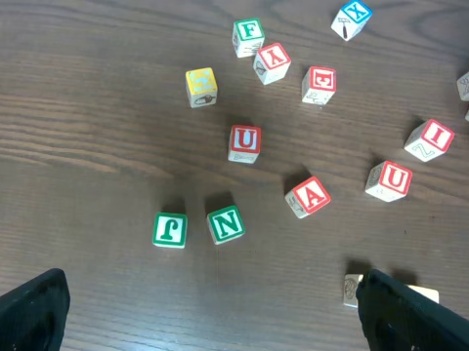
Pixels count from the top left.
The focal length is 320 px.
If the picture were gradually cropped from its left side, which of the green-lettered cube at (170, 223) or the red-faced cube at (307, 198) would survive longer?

the red-faced cube

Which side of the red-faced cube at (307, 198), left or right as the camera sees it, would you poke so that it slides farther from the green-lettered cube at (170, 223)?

left

